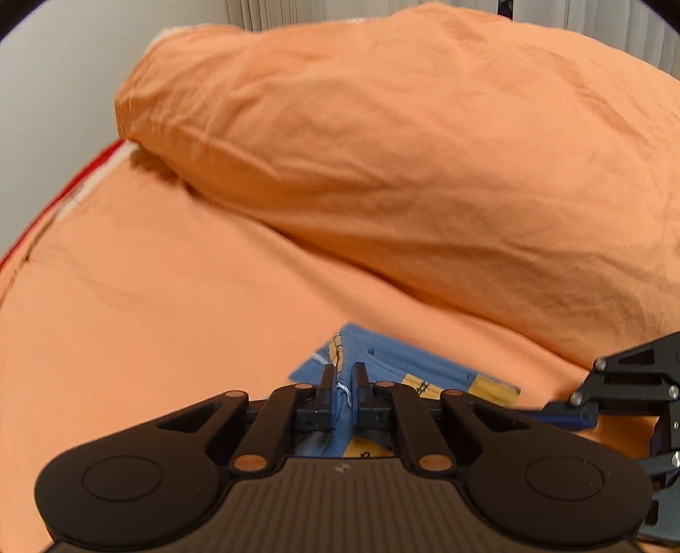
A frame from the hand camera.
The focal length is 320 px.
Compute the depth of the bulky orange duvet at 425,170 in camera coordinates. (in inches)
~6.7 in
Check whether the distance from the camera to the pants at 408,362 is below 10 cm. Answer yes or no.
no
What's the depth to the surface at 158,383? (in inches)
~7.4 in
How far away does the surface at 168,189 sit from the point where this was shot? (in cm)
~33.0 cm
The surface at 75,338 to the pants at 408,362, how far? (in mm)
~285 mm
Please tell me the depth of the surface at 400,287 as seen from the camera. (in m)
~0.231 m
